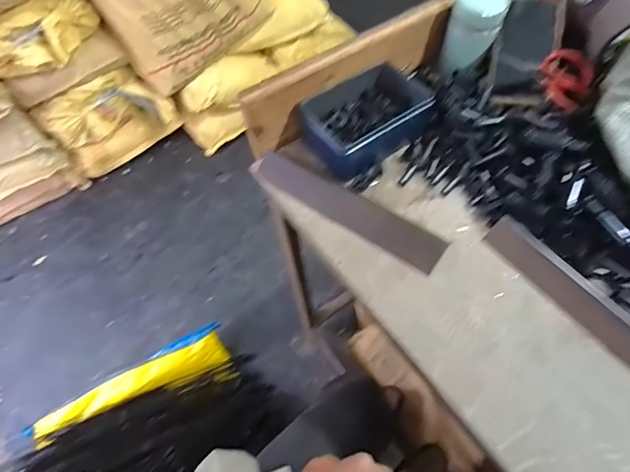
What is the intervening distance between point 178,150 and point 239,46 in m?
0.477

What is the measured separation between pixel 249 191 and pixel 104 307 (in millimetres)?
587

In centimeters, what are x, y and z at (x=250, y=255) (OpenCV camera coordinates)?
(-20.9, 6.3, 139.3)

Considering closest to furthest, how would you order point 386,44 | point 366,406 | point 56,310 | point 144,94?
point 386,44, point 366,406, point 56,310, point 144,94

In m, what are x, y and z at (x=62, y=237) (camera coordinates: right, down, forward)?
(-0.882, 0.001, 1.510)

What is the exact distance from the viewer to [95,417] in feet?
3.813

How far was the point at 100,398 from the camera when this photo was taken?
3.903 feet

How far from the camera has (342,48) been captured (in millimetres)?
491

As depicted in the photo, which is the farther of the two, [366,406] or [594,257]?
[366,406]

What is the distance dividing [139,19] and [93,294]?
86.7 cm

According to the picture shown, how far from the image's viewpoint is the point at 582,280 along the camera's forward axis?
41.6 cm

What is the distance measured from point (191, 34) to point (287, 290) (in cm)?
89.7

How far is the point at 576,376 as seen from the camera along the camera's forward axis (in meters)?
0.383

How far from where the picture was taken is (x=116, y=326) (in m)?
1.316

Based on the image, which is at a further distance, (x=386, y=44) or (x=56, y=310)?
(x=56, y=310)

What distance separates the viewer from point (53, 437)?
3.769 feet

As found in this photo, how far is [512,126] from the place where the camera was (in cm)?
48.6

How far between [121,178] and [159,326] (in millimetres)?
678

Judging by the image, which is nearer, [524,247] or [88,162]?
[524,247]

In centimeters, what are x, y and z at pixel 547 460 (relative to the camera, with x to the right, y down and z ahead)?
(19.8, 19.0, 35.1)

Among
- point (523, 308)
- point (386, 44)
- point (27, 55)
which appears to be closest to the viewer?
point (523, 308)

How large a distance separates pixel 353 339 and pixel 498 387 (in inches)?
29.57

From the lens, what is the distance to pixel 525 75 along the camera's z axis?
53.7cm
